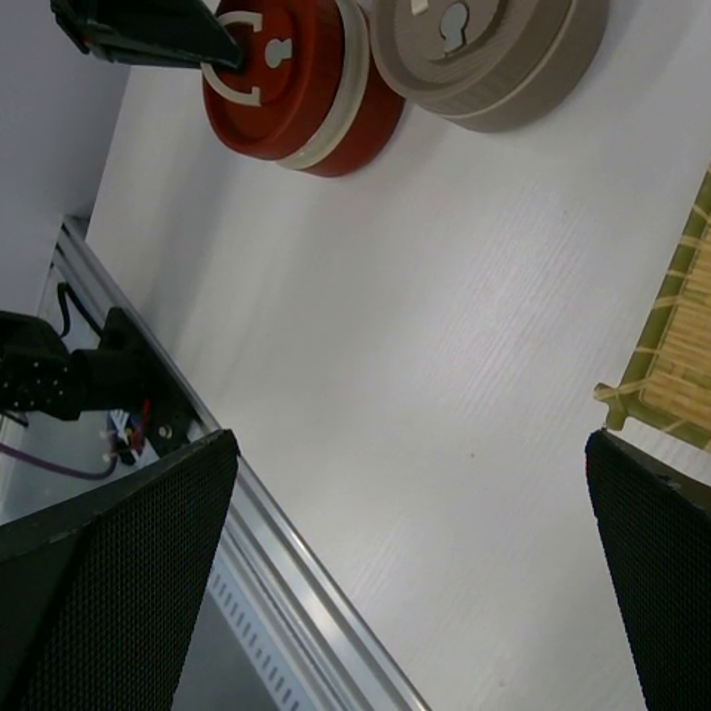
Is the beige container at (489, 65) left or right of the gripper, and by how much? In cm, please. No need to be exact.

4 right

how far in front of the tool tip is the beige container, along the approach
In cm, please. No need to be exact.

20

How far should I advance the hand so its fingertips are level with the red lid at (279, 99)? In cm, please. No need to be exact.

27

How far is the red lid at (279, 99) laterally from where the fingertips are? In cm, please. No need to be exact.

8 left

